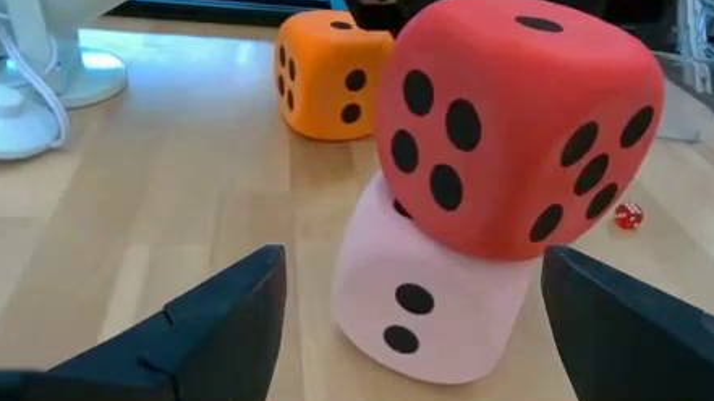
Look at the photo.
How far back from the lens is pixel [33, 295]? Report lengths in centimeters. Answer in JSON. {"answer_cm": 25.6}
How far back from the lens is pixel [42, 130]? Report lengths in centimeters. Answer in JSON. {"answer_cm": 36.1}
How far back from the lens is pixel [347, 196]? Report lengths in centimeters. Answer in JSON. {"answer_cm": 36.1}
How far back from the lens is pixel [0, 67]? Report lengths in centimeters. Answer in JSON. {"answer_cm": 42.5}
